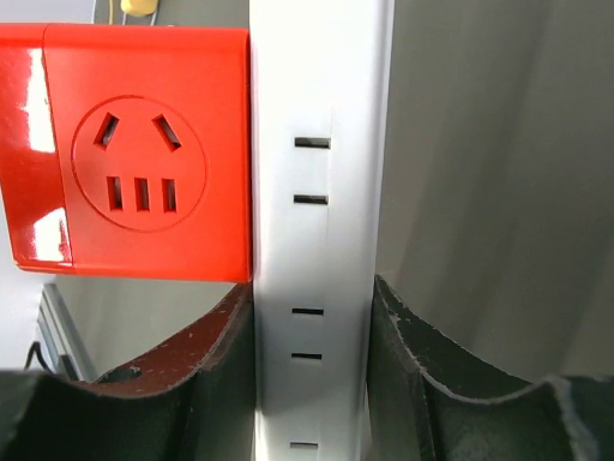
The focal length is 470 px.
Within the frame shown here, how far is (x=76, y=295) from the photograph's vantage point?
2.253 feet

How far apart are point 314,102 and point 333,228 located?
0.028 metres

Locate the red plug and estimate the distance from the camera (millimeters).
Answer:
[136,163], 106 millimeters

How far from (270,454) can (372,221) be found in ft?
0.235

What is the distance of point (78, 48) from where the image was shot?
99 mm

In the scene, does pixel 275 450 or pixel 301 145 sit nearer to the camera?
pixel 301 145

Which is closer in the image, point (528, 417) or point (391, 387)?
point (528, 417)

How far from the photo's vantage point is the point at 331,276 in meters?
0.111

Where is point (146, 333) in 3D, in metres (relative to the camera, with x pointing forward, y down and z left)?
(0.471, 0.101, 0.158)

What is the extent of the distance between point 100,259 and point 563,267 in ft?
0.502

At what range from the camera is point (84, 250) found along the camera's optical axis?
113 millimetres

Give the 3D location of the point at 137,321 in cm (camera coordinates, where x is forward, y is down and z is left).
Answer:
(49.3, 9.3, 17.5)

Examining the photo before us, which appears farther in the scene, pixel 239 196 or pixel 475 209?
pixel 475 209

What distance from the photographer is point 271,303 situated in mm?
114

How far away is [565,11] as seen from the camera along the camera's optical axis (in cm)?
17.1

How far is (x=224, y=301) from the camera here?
0.121 metres

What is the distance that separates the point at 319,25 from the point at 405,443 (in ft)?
0.261

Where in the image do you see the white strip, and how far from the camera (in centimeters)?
[320, 109], 9.9 centimeters

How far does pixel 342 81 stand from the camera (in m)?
0.097
